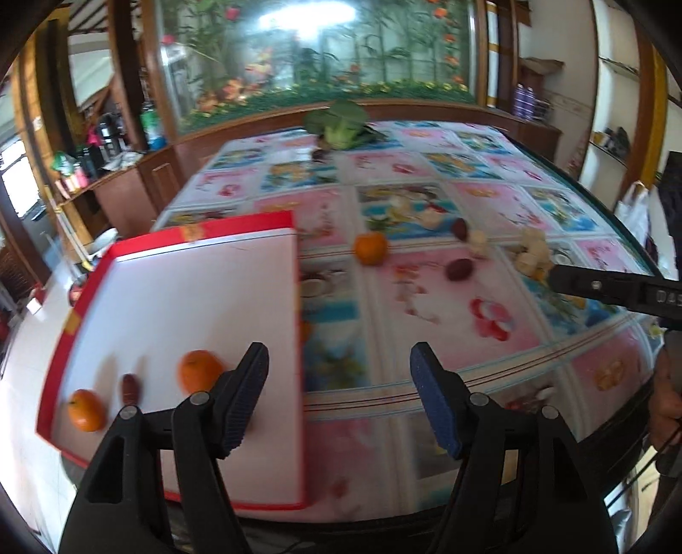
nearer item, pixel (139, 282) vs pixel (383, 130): pixel (139, 282)
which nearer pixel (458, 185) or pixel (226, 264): pixel (226, 264)
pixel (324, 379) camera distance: 6.3 inches
